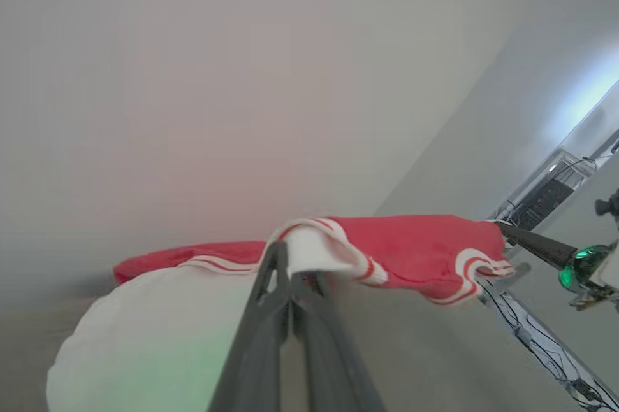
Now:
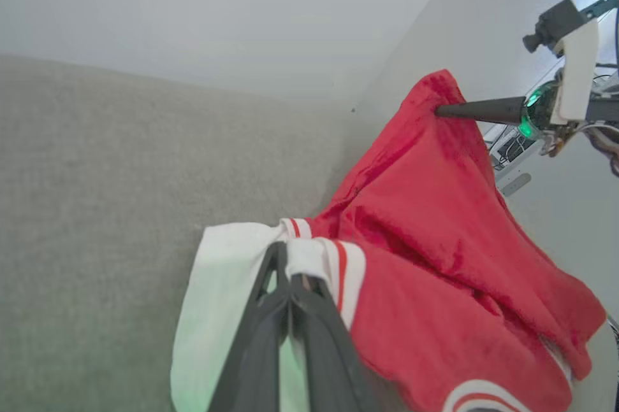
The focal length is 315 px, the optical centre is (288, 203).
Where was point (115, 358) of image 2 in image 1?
out of view
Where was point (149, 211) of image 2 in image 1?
out of view
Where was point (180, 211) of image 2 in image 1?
out of view
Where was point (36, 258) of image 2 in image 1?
out of view
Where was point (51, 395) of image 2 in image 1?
out of view
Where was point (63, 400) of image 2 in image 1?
out of view
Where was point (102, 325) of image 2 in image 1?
out of view
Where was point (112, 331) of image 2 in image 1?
out of view
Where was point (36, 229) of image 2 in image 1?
out of view
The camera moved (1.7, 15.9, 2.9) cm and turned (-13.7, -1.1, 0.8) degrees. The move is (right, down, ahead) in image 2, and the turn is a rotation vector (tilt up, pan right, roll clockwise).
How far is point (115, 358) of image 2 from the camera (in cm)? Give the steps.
Match in image 1: out of view, so can't triangulate
Estimated depth ≈ 13.4 cm
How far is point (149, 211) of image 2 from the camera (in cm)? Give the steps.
Match in image 1: out of view, so can't triangulate
Estimated depth ≈ 19.2 cm
